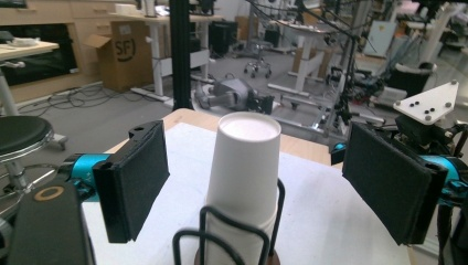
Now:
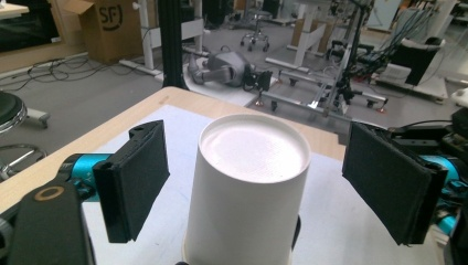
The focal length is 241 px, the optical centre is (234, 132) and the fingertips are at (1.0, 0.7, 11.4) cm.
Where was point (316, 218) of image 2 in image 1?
[306, 207]
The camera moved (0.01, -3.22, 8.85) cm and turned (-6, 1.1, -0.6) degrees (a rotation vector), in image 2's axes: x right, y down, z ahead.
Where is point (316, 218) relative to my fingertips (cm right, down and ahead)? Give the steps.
Match in image 1: (306, 207)
Lens distortion: small
Corrected for the turn = (306, 207) rotated by (6, -1.1, 0.6) degrees = (299, 180)
Shift in y = 180 - 218 = -38 px
Pixels from centre = 180 - 132 = 48 px
Depth = (focal length * move down - pixels from centre * move ahead) / shift = (241 * (-3.22) - 48 * 8.85) / (-38) = (-776.02 - 424.8) / (-38) = -1200.82 / (-38) = 31.6 cm
Right of the camera ≈ 10.9 cm
Down from the camera ≈ 11.3 cm
Offset = (right, down, depth) - fingertips = (10.9, 11.3, 31.6) - (1.0, 0.7, 11.4) = (9.9, 10.6, 20.2) cm
Between the fingers? no
